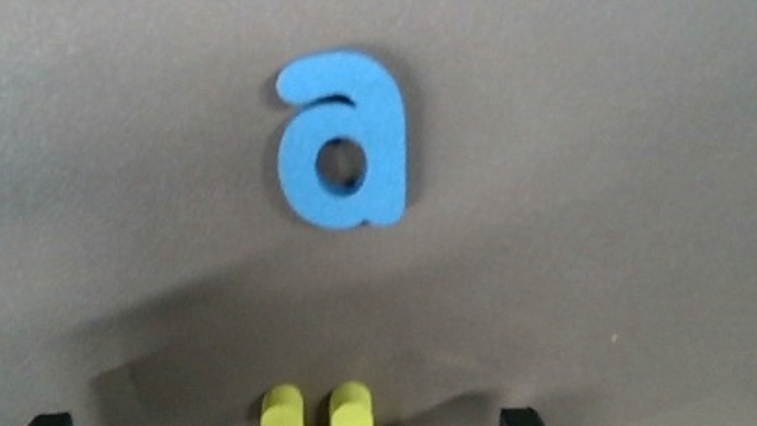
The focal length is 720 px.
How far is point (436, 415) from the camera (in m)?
0.156
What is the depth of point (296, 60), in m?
0.137
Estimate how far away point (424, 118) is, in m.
0.140
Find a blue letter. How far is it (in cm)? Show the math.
Position in the image: (346, 92)
Endpoints: (341, 53), (341, 227)
Size in pixels = 227 − 53 = 174 px
Real size ≈ 3.3 cm
Distance = focal length × real size / size in pixels = 720 × 3.3 / 174 = 13.7 cm
